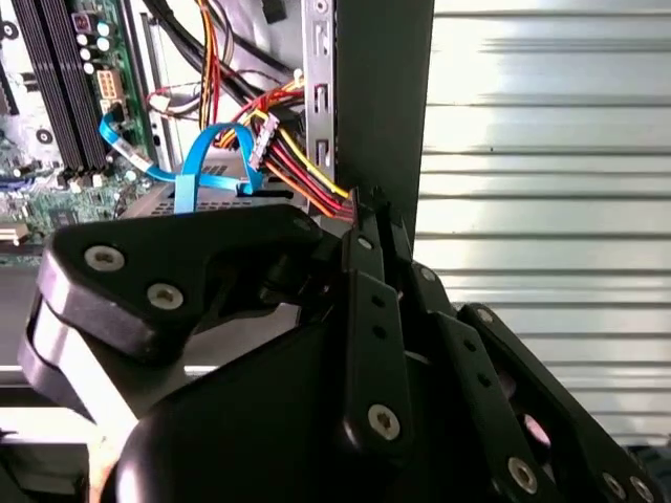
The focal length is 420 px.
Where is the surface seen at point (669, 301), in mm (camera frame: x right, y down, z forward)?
(342, 53, 418)

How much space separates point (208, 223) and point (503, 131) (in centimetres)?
31.1

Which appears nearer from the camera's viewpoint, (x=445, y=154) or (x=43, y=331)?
(x=43, y=331)

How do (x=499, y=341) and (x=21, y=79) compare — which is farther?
(x=21, y=79)

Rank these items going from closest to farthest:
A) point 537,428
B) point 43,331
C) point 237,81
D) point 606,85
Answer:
point 43,331 < point 537,428 < point 237,81 < point 606,85

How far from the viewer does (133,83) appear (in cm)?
30.8

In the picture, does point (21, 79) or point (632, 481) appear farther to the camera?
point (21, 79)

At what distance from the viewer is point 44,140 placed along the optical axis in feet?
1.07

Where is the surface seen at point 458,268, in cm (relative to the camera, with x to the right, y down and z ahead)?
(12.1, 1.9, 40.4)

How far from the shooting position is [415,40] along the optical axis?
6.07 inches

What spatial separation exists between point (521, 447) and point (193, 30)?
0.33m

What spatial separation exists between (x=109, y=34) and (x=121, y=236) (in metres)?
0.28

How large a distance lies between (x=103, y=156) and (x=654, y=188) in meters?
0.47

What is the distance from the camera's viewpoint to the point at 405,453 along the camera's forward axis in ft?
0.20

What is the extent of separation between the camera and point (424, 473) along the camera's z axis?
68 millimetres

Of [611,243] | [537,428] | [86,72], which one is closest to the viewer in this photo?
[537,428]

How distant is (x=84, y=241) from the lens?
0.07 meters

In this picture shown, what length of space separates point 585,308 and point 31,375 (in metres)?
0.47

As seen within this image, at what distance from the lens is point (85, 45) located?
0.29m

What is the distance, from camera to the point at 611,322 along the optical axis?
432 mm

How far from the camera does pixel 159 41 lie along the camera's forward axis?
0.30m

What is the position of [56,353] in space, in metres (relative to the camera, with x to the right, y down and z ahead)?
(-0.049, 0.018, 0.072)

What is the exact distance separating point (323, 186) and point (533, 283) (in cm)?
31.4
